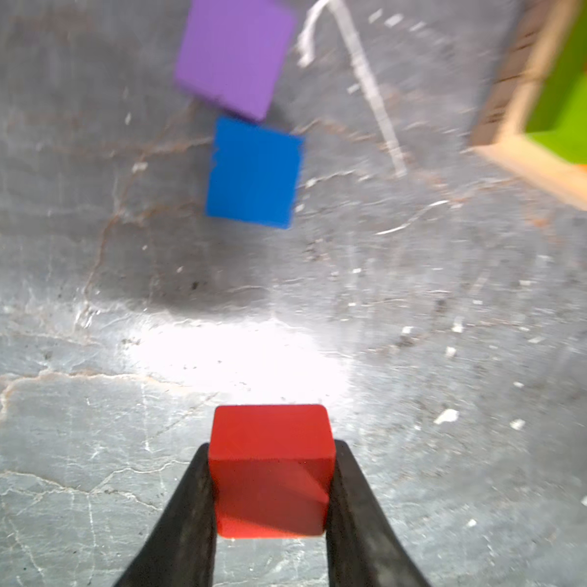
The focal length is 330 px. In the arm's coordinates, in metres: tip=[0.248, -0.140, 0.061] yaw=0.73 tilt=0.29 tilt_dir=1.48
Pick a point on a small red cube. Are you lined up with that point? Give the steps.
Small red cube: at (269, 433)
Going straight down, the gripper lands at: (270, 468)
Error right in the picture ≈ -0.002 m
Error up in the picture ≈ 0.018 m
Picture right, in the arm's axes = (cos(yaw), sin(yaw)) = (cos(0.73), sin(0.73)) = (0.745, 0.667)
Picture up, in the arm's axes = (-sin(yaw), cos(yaw)) = (-0.667, 0.745)
Move = error right × picture right + error up × picture up = -0.002 × (0.745, 0.667) + 0.018 × (-0.667, 0.745) = (-0.013, 0.012) m
Target = tip + move = (0.248, -0.140) + (-0.013, 0.012) = (0.235, -0.128) m
Length of the move = √((-0.013)² + 0.012²) = 0.018 m
Lined up (within 0.02 m)? 0.018 < 0.02, so yes
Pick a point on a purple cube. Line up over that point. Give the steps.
Purple cube: at (234, 56)
Going straight down, the gripper lands at: (270, 468)
Error right in the picture ≈ -0.004 m
Error up in the picture ≈ 0.107 m
Picture right, in the arm's axes = (cos(yaw), sin(yaw)) = (cos(0.73), sin(0.73)) = (0.745, 0.667)
Picture up, in the arm's axes = (-sin(yaw), cos(yaw)) = (-0.667, 0.745)
Move = error right × picture right + error up × picture up = -0.004 × (0.745, 0.667) + 0.107 × (-0.667, 0.745) = (-0.074, 0.077) m
Target = tip + move = (0.248, -0.140) + (-0.074, 0.077) = (0.174, -0.063) m
Length of the move = √((-0.074)² + 0.077²) = 0.107 m
Lined up before the move (within 0.02 m)? 0.107 ≥ 0.02, so no
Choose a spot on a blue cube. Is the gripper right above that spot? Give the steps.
Blue cube: at (254, 172)
Going straight down, the gripper lands at: (270, 468)
Error right in the picture ≈ 0.002 m
Error up in the picture ≈ 0.076 m
Picture right, in the arm's axes = (cos(yaw), sin(yaw)) = (cos(0.73), sin(0.73)) = (0.745, 0.667)
Picture up, in the arm's axes = (-sin(yaw), cos(yaw)) = (-0.667, 0.745)
Move = error right × picture right + error up × picture up = 0.002 × (0.745, 0.667) + 0.076 × (-0.667, 0.745) = (-0.049, 0.058) m
Target = tip + move = (0.248, -0.140) + (-0.049, 0.058) = (0.199, -0.082) m
Length of the move = √((-0.049)² + 0.058²) = 0.076 m
Lined up (within 0.02 m)? 0.076 ≥ 0.02, so no
